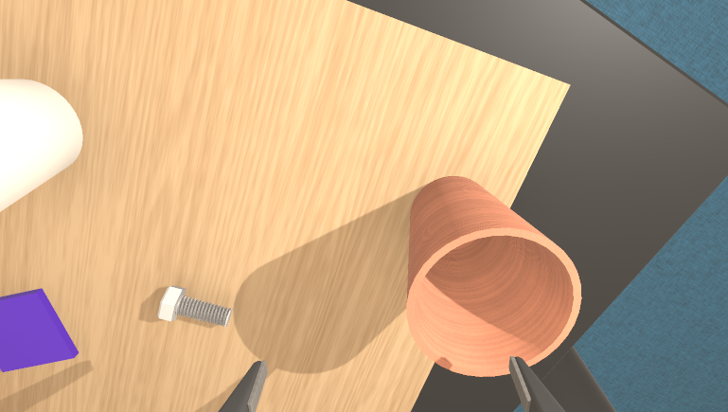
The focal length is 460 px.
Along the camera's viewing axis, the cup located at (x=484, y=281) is 9.1 inches out.
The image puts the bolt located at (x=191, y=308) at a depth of 10.5 inches.
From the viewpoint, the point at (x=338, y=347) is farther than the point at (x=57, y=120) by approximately 2.8 inches.
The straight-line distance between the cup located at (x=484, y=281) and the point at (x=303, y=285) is 4.3 inches.
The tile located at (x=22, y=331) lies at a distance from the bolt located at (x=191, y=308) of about 4.4 inches.
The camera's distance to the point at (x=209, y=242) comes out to 10.4 inches.
